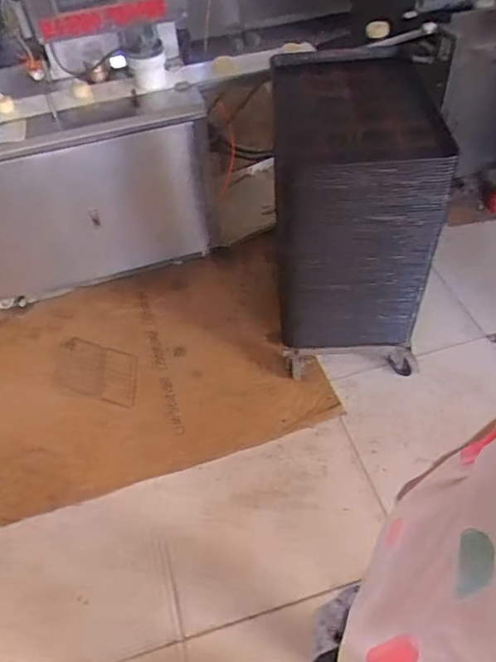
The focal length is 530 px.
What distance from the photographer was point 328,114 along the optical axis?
4.507 feet

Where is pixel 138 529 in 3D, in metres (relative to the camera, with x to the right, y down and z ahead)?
(-0.310, 0.564, 1.512)

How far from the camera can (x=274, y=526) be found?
1503 millimetres

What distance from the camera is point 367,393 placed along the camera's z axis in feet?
5.893

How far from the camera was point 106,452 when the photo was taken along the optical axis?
5.461 feet

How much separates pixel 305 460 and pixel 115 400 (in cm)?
66.7

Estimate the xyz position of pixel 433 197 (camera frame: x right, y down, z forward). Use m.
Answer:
(0.456, -0.328, 1.311)

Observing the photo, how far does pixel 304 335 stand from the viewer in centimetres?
166.6

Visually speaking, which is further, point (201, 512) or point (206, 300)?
point (206, 300)

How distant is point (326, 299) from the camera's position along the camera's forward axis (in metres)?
1.535

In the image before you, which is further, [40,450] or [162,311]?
[162,311]

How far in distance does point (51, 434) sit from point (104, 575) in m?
0.505

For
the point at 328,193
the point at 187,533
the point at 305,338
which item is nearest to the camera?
the point at 328,193

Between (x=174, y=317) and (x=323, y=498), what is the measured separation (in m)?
0.884

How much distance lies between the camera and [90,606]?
55.10 inches

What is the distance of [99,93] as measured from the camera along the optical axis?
5.818 ft

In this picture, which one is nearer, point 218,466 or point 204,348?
point 218,466

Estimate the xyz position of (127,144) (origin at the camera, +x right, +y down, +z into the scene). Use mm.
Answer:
(-405, -625, 1786)

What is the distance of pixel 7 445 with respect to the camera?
1708mm

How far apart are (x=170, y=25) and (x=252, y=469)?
1442 millimetres

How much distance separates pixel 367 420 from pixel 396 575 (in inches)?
55.86

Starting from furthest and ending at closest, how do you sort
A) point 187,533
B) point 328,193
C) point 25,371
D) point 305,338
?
point 25,371 > point 305,338 > point 187,533 > point 328,193

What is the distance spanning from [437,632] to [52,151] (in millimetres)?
1744
